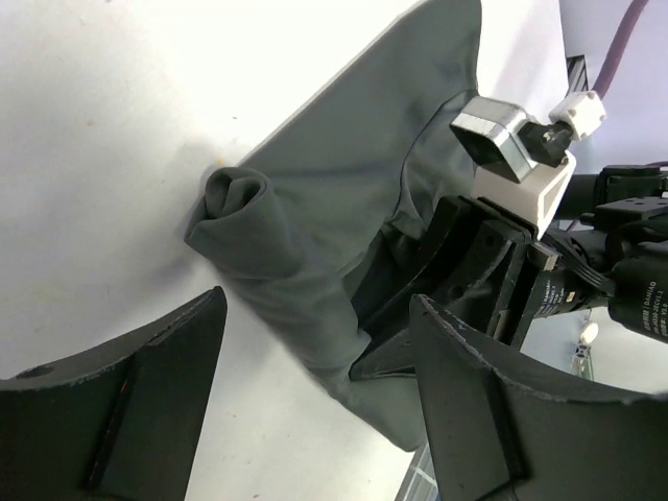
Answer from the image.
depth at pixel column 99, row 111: 15.1 centimetres.
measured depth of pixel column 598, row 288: 24.8 centimetres.
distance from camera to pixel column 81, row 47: 14.5 centimetres.
